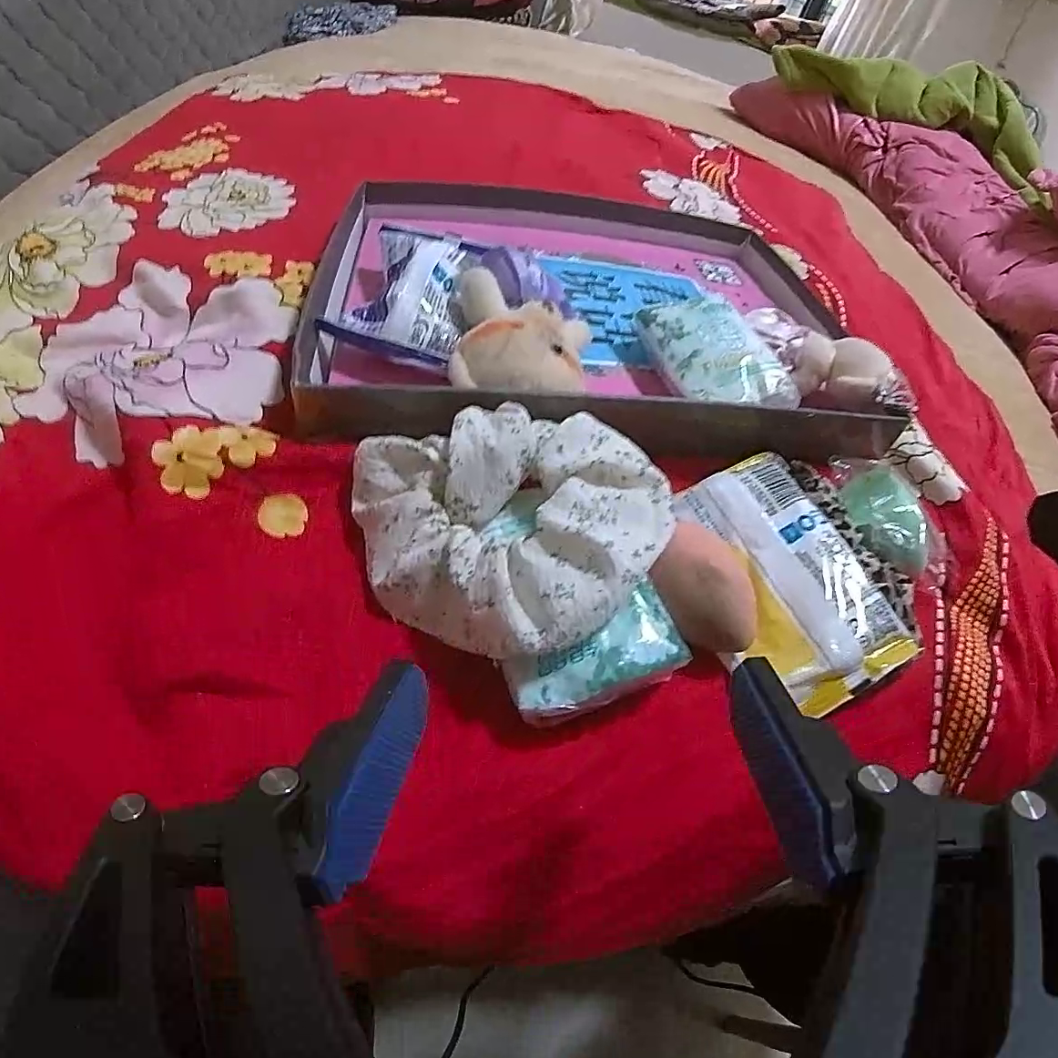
| the white scrunchie at pixel (423, 498)/the plush toy at pixel (524, 346) closer to camera | white scrunchie |
| the white scrunchie at pixel (423, 498) width across (metres) | 0.099 |
| lens-to-box at pixel (352, 395) distance (metres) | 0.184 |
